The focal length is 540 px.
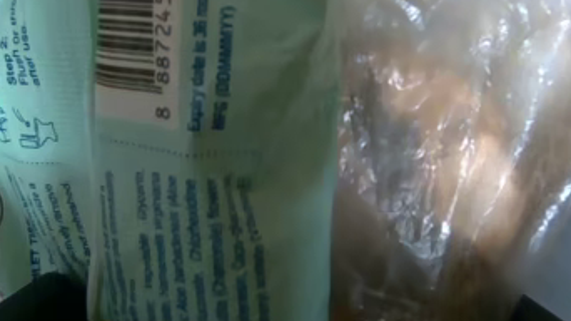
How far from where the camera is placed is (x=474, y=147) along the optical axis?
8.9 centimetres

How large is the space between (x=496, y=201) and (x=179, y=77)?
0.055 meters

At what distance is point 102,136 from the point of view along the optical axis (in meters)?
0.072

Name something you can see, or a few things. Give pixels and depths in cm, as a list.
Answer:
- mint green packet (187, 97): 6.8 cm

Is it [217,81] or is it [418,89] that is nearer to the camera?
[217,81]

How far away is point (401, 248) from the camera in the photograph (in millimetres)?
89

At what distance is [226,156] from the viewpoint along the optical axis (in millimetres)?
69

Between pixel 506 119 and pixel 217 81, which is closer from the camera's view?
pixel 217 81

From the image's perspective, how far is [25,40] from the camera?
2.96 inches

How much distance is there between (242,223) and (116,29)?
30mm

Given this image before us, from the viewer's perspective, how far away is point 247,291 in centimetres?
7.4

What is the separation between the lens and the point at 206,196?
70 mm

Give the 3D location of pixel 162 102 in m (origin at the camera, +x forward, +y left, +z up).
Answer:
(0.068, 0.016, 0.007)

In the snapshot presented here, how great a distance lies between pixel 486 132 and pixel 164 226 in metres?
0.053

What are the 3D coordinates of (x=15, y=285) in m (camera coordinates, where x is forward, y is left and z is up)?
(0.090, 0.045, -0.021)

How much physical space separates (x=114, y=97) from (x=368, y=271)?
4.9 cm

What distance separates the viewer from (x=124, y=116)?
7.0 centimetres

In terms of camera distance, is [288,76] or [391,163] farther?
[391,163]
